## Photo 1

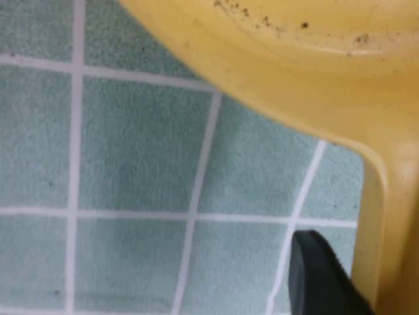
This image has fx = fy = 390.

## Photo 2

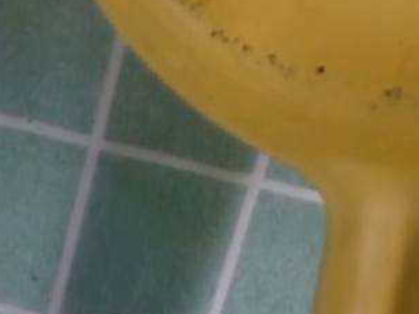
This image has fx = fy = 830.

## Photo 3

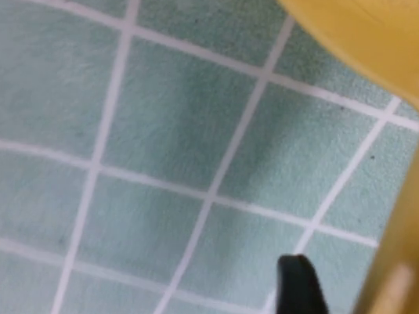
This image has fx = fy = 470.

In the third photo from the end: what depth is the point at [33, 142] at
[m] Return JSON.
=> {"answer_m": 0.115}
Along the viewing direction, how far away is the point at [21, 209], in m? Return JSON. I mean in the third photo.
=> {"answer_m": 0.174}
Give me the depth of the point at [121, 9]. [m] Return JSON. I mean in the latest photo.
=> {"answer_m": 0.133}
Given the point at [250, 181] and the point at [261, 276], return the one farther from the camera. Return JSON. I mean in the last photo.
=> {"answer": "point at [261, 276]"}
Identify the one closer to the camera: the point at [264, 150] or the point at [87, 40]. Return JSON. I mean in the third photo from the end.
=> {"answer": "point at [87, 40]"}
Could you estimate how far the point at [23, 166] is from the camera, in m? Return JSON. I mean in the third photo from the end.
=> {"answer_m": 0.118}
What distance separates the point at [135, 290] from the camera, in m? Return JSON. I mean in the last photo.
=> {"answer_m": 0.197}
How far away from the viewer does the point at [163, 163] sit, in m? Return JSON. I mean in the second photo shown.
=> {"answer_m": 0.193}
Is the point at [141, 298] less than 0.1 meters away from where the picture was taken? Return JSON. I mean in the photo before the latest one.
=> {"answer": false}
